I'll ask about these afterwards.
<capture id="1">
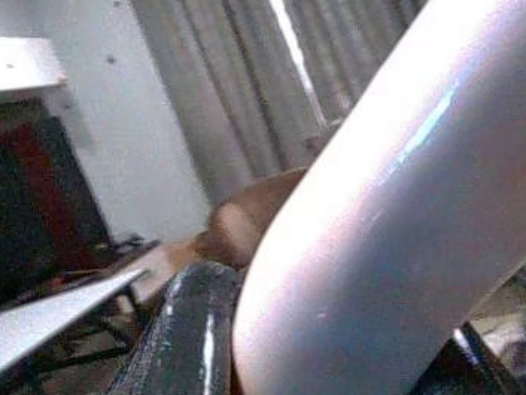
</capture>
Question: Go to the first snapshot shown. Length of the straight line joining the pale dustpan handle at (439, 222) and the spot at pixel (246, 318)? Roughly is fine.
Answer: approx. 1 inch

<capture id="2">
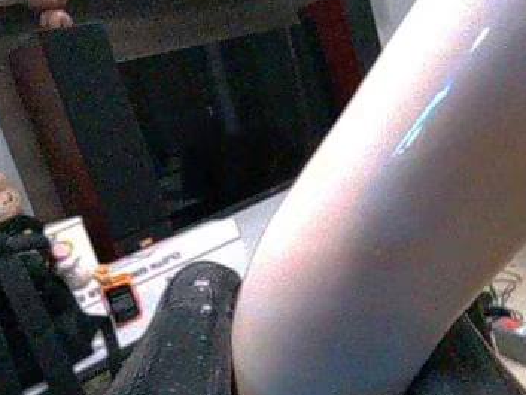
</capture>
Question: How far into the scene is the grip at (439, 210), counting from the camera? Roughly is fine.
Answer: approx. 2 inches

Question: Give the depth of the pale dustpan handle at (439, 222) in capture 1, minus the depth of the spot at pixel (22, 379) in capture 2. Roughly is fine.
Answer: -33 inches

